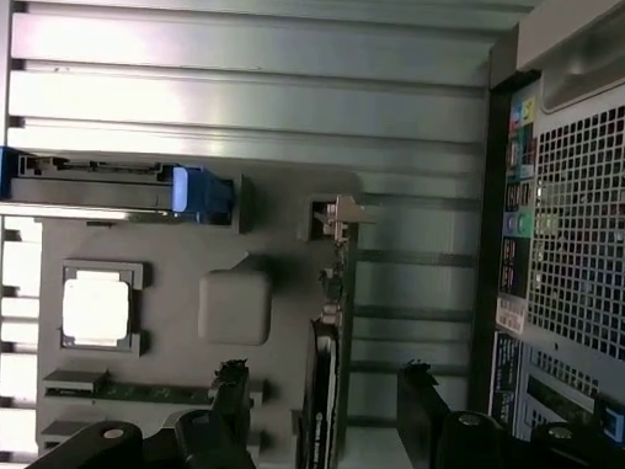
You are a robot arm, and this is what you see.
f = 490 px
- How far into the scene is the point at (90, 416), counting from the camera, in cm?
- around 33.0 cm
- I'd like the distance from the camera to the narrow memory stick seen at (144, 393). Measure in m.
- around 0.318 m
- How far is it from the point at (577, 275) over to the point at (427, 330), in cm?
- around 12.1 cm
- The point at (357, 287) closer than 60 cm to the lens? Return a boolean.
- true
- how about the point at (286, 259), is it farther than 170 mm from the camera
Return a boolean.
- true
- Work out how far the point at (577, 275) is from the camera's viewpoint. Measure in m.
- around 0.246 m
